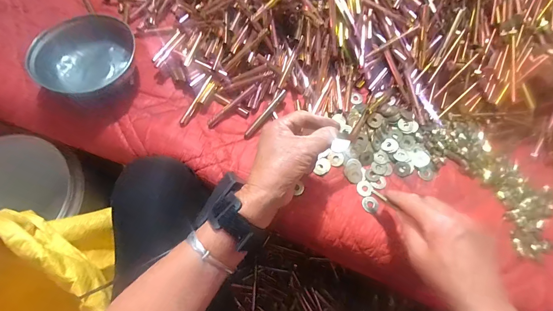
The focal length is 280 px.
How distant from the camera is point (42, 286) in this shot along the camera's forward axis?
1.599ft

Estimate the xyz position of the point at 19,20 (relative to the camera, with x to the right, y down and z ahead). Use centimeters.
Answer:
(-44.5, -23.4, 49.3)

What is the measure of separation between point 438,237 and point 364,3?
0.361 metres

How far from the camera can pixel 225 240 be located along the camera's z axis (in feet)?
0.922

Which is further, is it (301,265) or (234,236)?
(301,265)

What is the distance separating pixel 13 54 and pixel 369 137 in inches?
23.10

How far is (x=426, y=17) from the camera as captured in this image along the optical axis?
0.418 m

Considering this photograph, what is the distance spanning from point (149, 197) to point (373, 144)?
1.015 feet

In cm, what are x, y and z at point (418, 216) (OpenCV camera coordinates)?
(15.1, 6.4, 30.3)

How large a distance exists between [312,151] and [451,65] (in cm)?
29.5

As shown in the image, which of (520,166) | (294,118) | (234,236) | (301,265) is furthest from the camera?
(301,265)

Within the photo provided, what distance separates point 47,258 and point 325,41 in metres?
0.473

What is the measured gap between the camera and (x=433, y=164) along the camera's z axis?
407 mm

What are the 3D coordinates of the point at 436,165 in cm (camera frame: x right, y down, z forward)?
(22.8, 1.4, 40.6)

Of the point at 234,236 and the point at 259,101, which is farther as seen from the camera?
the point at 259,101

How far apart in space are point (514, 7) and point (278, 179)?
18.29 inches

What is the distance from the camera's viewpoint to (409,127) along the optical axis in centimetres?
42.2

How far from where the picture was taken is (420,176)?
0.405 meters

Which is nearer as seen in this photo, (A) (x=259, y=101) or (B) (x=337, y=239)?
(B) (x=337, y=239)

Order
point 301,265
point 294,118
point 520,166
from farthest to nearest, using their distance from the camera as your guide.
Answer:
1. point 301,265
2. point 520,166
3. point 294,118

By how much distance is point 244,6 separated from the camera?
42.0 cm

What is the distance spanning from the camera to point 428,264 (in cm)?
27.7

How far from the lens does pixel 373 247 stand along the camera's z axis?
1.211 ft
